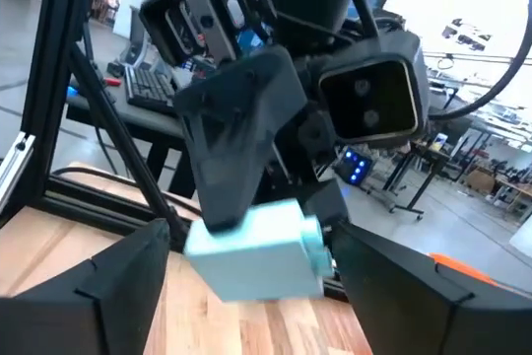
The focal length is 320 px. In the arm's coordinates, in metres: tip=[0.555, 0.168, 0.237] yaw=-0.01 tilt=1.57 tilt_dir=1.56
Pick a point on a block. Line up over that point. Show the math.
Block: pixel (257, 258)
Where the gripper would land: (253, 233)
Error right in the image: about 0.001 m
Error up in the image: about -0.011 m
Image right, in the arm's axes = (cos(yaw), sin(yaw)) = (cos(-0.01), sin(-0.01)) = (1.000, -0.010)
Image up, in the arm's axes = (-sin(yaw), cos(yaw)) = (0.010, 1.000)
Move = error right * image right + error up * image up = 0.001 * (1.000, -0.010) + (-0.011) * (0.010, 1.000) = (0.001, -0.011) m
Target = tip + move = (0.555, 0.168) + (0.001, -0.011) = (0.556, 0.157) m
Distance to move = sqrt(0.001^2 + (-0.011)^2) = 0.011 m
Lined up before moving (within 0.02 m)? 0.011 < 0.02, so yes
